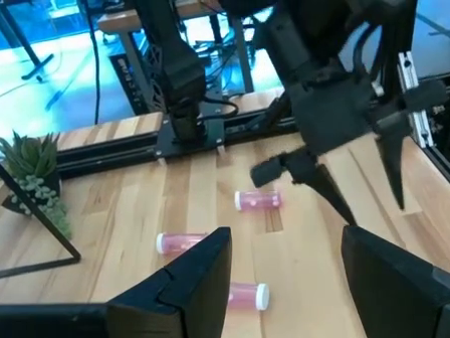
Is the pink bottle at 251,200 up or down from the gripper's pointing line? down
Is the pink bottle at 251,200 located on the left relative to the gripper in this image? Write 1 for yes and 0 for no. 1
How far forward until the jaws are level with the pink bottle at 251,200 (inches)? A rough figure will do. 13
